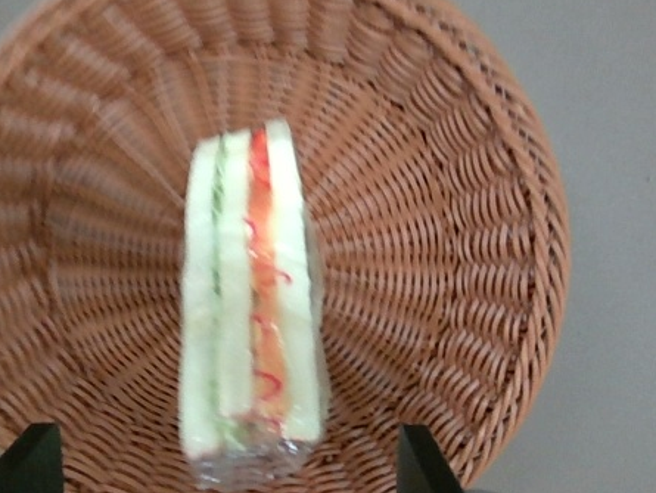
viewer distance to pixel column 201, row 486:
29.5 cm
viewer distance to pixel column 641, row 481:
34.2 cm
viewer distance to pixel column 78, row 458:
27.7 cm
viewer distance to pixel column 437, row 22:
24.3 cm
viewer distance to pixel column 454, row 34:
24.5 cm
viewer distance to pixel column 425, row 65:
25.9 cm
